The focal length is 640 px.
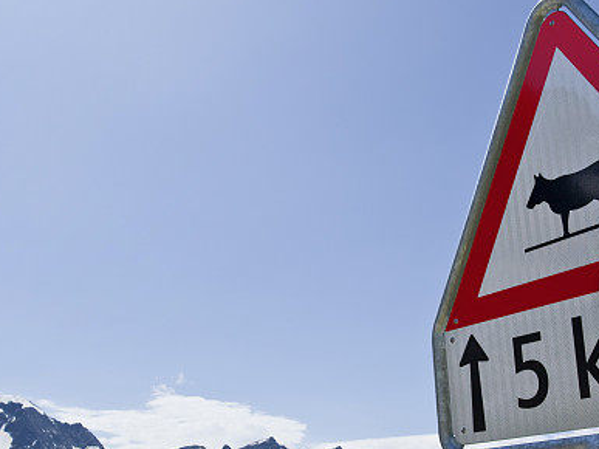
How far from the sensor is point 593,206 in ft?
8.84

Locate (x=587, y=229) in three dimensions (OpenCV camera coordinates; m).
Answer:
(1.22, 0.03, 2.69)

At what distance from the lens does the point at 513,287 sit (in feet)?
9.54

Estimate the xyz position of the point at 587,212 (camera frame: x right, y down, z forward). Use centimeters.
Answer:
(123, -4, 270)

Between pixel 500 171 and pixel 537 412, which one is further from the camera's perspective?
pixel 500 171

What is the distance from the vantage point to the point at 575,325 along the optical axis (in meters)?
2.64

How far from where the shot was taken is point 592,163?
2829 mm

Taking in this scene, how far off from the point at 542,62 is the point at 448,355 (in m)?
1.48

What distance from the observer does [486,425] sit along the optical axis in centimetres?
278

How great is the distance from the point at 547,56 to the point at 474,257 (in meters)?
1.01

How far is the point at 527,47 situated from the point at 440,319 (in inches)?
55.0

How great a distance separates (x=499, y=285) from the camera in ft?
9.79

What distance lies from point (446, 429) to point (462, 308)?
0.59m

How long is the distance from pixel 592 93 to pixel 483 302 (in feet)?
3.50

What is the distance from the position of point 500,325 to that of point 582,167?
791 mm

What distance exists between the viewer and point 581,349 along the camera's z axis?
8.47 feet

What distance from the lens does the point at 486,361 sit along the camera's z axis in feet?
9.58

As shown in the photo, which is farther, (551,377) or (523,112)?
(523,112)

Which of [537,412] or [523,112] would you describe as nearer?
[537,412]

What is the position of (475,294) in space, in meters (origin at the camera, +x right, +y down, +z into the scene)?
(0.86, 0.35, 3.07)

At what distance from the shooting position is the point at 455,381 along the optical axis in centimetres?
300
